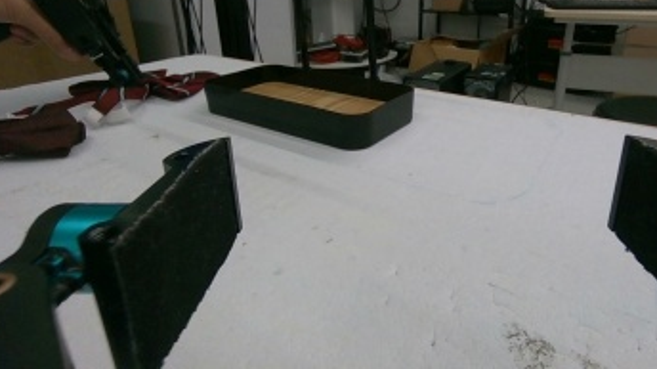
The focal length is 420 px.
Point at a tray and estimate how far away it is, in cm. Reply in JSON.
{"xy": [333, 117], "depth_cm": 31.9}
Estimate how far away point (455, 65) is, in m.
1.863
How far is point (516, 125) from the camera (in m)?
0.368
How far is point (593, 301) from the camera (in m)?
0.177
